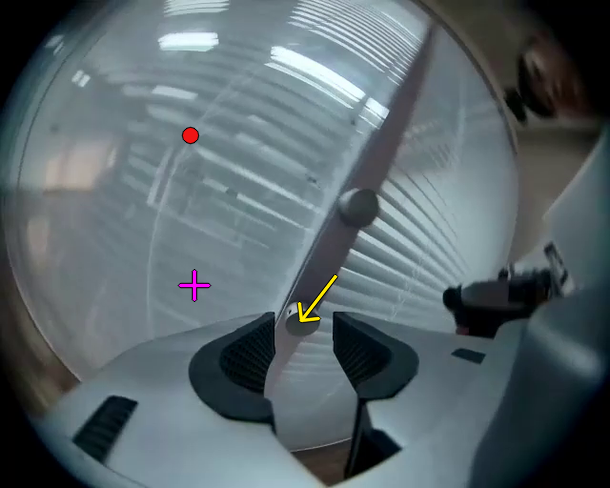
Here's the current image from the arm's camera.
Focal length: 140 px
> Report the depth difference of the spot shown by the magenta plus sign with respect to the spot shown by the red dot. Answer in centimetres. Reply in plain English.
3.2cm.
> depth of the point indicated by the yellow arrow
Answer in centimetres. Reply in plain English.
I'd say 11.0cm.
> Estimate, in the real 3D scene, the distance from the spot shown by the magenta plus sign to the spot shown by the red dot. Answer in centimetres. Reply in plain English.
Looks like 14.2cm.
